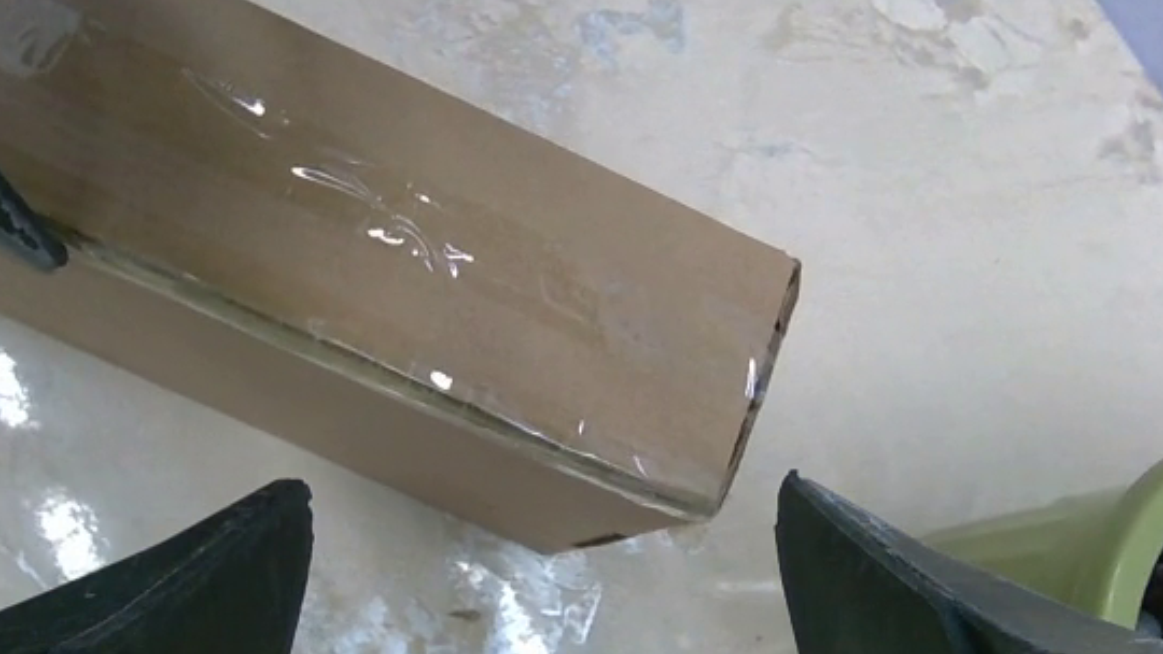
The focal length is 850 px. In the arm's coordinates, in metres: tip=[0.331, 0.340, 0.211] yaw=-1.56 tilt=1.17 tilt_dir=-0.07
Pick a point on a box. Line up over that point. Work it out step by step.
Box: at (324, 248)
Spot straight below the gripper: (455, 581)
Gap right in the picture ≈ -0.041 m
Gap up in the picture ≈ 0.048 m
Picture right, in the arm's axes = (cos(yaw), sin(yaw)) = (cos(-1.56), sin(-1.56)) = (0.011, -1.000)
Picture up, in the arm's axes = (-sin(yaw), cos(yaw)) = (1.000, 0.011)
Move = gap right × picture right + gap up × picture up = -0.041 × (0.011, -1.000) + 0.048 × (1.000, 0.011) = (0.048, 0.042) m
Target = tip + move = (0.331, 0.340) + (0.048, 0.042) = (0.379, 0.382) m
Distance to move = √(0.048² + 0.042²) = 0.064 m
Lined up already (within 0.02 m)? 0.064 ≥ 0.02, so no
